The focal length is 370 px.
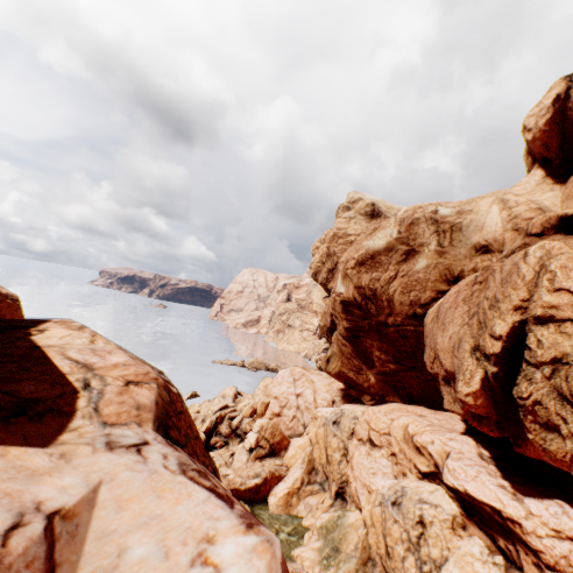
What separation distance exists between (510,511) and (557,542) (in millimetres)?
1626

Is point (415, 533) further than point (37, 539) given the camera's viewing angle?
Yes

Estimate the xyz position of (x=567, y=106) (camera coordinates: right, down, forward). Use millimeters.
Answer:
(13755, -8658, 20064)

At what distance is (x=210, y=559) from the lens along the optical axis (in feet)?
24.5

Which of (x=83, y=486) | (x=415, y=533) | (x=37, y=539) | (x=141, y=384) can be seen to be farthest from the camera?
(x=415, y=533)

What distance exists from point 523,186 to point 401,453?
1675cm

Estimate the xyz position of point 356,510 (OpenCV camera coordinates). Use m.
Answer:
(4.70, 15.15, 23.94)

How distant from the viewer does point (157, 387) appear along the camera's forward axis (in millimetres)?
13009

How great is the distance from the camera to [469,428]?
2291cm

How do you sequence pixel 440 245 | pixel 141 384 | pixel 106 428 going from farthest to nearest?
1. pixel 440 245
2. pixel 141 384
3. pixel 106 428

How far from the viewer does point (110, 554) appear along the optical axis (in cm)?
693

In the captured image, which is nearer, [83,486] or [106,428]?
[83,486]

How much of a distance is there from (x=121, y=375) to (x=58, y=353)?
2.32 metres

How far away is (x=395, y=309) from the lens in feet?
84.2

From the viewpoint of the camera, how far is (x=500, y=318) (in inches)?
573

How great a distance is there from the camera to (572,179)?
66.8ft

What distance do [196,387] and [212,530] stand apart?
190ft

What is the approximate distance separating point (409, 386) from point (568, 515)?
46.1ft

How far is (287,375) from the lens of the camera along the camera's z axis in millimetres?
41417

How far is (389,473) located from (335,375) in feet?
35.1

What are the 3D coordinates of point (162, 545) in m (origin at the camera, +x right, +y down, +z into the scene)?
(-2.69, 5.63, 7.42)

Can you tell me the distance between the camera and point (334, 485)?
29.0 meters

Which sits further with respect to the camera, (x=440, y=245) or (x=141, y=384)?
(x=440, y=245)
